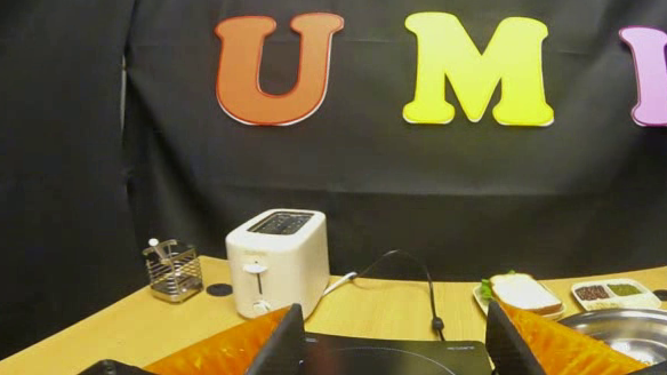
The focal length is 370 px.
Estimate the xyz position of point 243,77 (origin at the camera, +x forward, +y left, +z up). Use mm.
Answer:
(788, 215, 278)

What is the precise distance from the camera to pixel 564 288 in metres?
0.58

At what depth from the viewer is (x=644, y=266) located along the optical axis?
0.63 m

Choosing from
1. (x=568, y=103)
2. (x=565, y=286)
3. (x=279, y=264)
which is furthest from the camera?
(x=568, y=103)

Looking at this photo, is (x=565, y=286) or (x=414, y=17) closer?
(x=565, y=286)

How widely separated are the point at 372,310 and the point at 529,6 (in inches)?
32.91

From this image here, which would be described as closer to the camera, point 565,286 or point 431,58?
point 565,286

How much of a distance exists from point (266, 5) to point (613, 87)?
2.842 ft

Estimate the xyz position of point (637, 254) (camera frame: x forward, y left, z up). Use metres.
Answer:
(0.637, -0.709, -0.211)

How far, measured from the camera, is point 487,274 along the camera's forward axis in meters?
0.76

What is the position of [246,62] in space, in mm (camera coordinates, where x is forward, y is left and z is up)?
(784, 213, 318)

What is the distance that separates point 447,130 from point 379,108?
157 millimetres

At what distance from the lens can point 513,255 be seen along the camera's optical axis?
74.6cm

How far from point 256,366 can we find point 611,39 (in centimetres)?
98.7

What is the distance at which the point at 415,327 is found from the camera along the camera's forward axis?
0.53 meters

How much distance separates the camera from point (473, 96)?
735 millimetres

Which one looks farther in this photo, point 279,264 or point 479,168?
point 479,168

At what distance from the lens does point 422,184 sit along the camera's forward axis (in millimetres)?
767

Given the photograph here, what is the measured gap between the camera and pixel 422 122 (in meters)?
0.76

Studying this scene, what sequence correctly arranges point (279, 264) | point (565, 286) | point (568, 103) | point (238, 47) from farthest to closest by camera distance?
point (238, 47), point (568, 103), point (565, 286), point (279, 264)

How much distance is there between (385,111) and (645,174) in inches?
25.68

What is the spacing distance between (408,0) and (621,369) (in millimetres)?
860

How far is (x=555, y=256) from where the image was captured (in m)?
0.72
